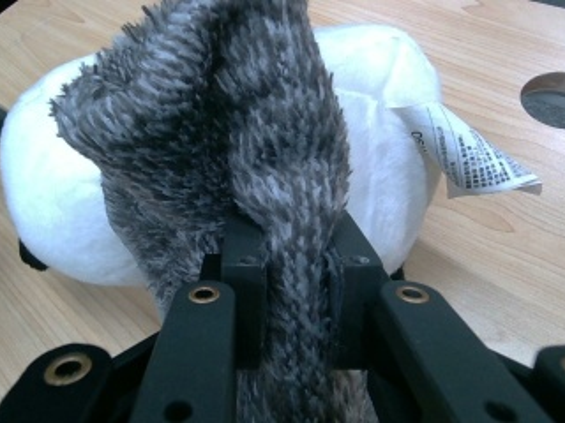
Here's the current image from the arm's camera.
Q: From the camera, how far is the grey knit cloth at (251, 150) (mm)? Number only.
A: 85
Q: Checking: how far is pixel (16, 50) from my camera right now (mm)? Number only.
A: 388
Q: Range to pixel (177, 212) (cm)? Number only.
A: 9.6
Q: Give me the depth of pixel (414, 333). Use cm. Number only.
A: 6.3
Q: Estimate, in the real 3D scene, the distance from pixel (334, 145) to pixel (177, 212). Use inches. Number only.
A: 1.7
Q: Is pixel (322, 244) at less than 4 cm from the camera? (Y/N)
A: N
